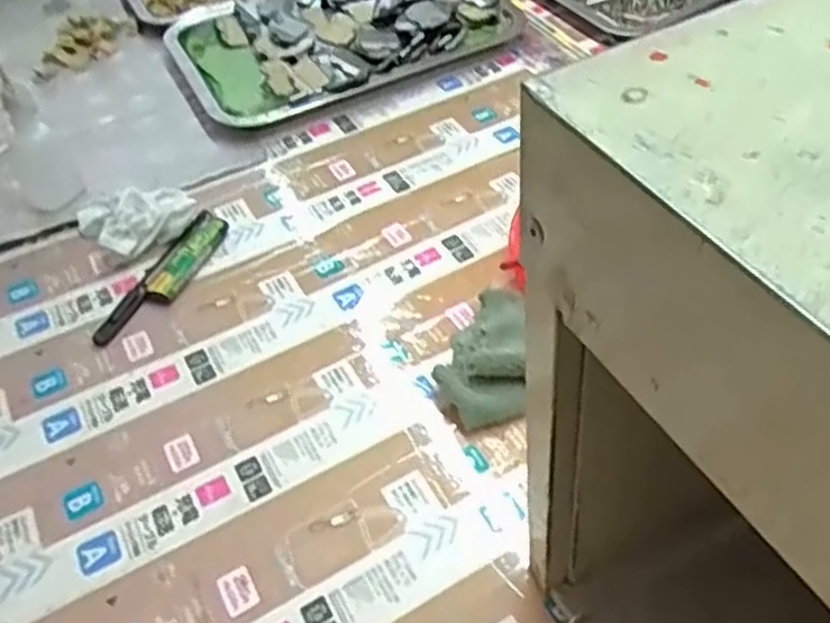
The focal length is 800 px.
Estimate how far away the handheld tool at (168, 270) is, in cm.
56.4
